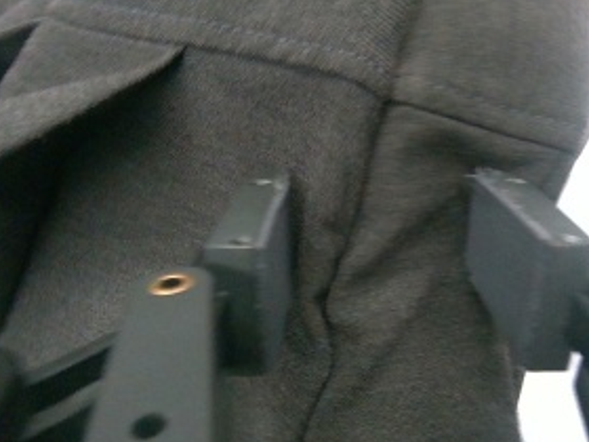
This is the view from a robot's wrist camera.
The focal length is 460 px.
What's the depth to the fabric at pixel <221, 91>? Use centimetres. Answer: 13.7 centimetres
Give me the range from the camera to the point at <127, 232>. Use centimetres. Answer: 15.0 centimetres
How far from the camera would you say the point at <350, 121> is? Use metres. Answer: 0.116 metres
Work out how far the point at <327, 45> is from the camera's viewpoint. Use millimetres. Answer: 120 millimetres
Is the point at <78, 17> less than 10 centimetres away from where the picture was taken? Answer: no
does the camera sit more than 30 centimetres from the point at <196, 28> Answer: no
